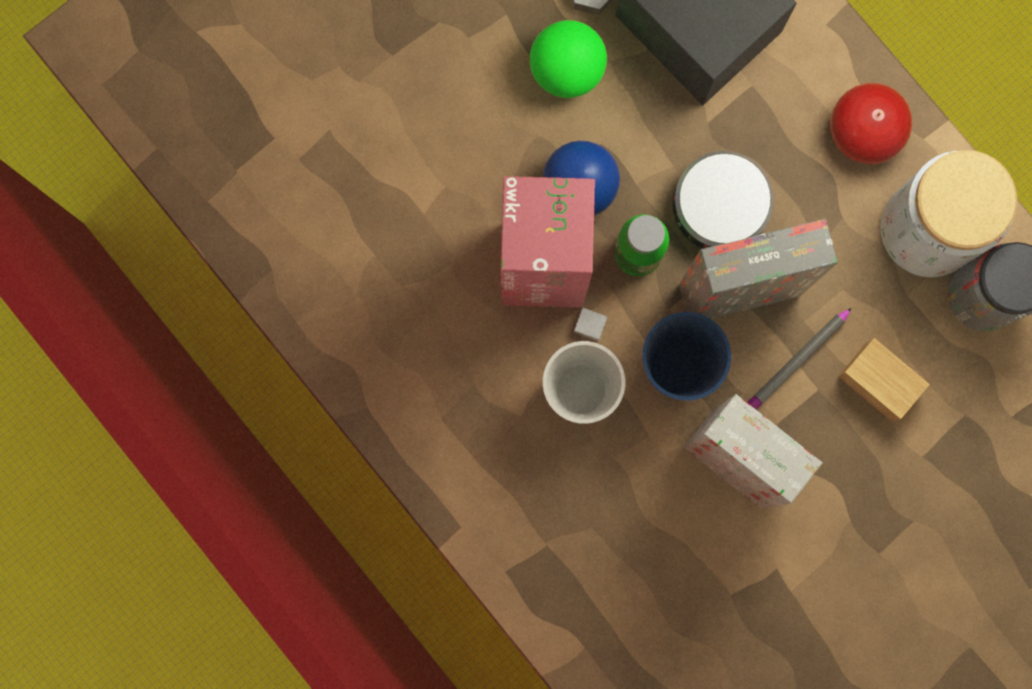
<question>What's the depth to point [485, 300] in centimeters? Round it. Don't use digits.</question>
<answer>one hundred sixty-four centimetres</answer>
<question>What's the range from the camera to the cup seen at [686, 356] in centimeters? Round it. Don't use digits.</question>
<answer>one hundred sixty-three centimetres</answer>
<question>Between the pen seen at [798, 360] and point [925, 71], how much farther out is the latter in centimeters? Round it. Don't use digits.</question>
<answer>sixty-nine centimetres</answer>
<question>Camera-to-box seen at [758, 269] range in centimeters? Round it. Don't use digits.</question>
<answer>one hundred forty-five centimetres</answer>
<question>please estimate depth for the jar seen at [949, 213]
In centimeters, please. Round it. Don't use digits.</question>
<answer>one hundred fifty centimetres</answer>
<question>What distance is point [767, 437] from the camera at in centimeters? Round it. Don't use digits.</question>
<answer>one hundred forty-five centimetres</answer>
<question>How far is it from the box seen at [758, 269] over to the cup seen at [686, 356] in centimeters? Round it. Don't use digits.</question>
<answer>twenty centimetres</answer>
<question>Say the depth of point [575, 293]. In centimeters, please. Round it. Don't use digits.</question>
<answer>one hundred fifty-five centimetres</answer>
